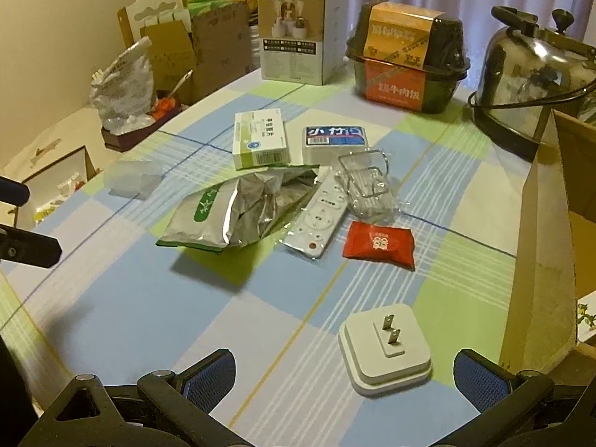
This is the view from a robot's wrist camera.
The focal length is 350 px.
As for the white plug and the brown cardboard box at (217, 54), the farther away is the brown cardboard box.
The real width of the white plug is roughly 6 centimetres.
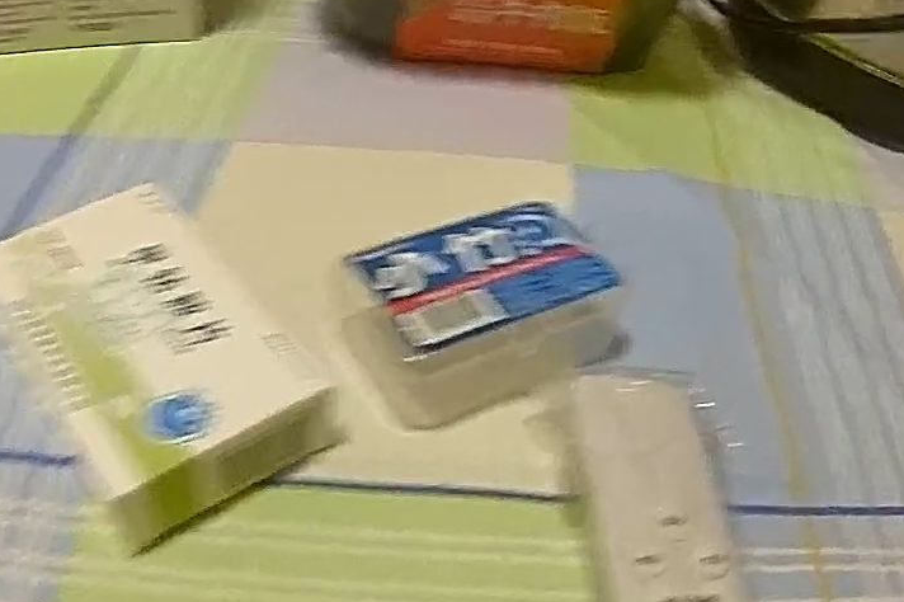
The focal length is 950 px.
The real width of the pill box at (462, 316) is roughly 6 centimetres.
